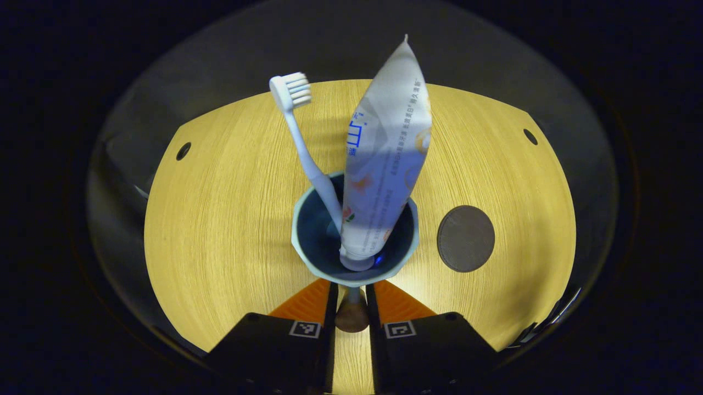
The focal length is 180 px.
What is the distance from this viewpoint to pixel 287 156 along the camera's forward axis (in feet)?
0.857

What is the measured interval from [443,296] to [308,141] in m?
0.339

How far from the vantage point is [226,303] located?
18.8 cm

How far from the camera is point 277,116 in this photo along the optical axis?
293 millimetres

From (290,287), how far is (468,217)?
0.274 meters

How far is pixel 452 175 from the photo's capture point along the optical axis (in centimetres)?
23.9

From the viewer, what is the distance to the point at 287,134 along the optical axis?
276mm

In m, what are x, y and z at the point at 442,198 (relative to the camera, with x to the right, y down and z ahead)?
(0.132, -0.005, 0.228)

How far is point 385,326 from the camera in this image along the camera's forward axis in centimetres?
6.5

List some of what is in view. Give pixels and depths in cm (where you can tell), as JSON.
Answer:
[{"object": "pale toothbrush", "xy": [313, 170]}, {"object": "wooden desktop", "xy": [219, 219], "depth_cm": 23.2}, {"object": "round dark coaster", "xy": [466, 238], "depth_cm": 20.5}, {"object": "blue-grey cup", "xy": [307, 241]}, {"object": "white toothpaste tube", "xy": [384, 153]}]

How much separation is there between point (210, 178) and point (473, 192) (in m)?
0.468

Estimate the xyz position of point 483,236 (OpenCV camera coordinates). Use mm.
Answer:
(199, 59, 204)

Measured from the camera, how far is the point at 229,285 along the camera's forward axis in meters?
0.199

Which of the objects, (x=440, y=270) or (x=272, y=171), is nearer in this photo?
(x=440, y=270)

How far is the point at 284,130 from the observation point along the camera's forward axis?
0.279 m

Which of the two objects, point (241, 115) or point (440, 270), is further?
point (241, 115)

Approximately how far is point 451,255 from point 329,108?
1.142 ft

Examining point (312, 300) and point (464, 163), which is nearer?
point (312, 300)
